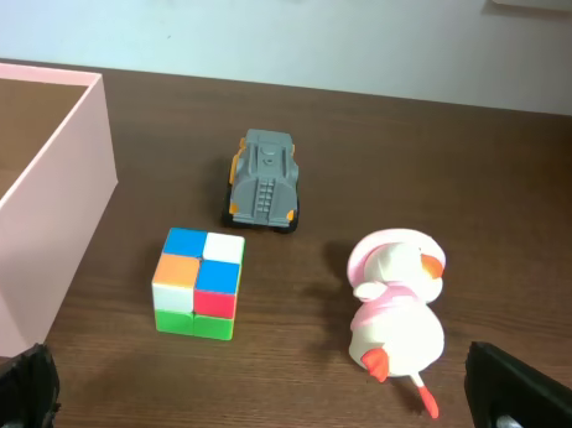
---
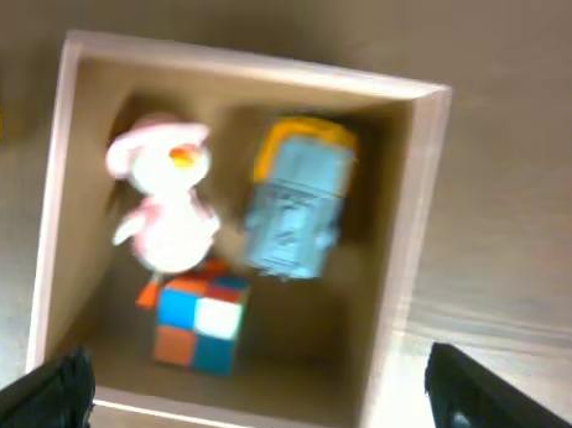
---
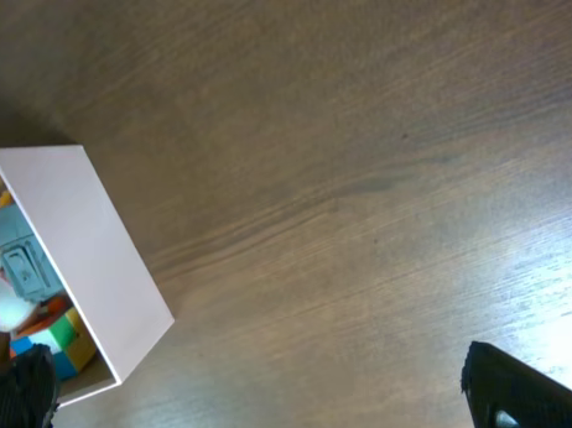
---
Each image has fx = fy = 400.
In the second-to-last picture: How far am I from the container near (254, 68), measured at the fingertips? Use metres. Around 0.153 m to the container near (254, 68).
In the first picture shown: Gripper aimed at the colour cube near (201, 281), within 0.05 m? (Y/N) N
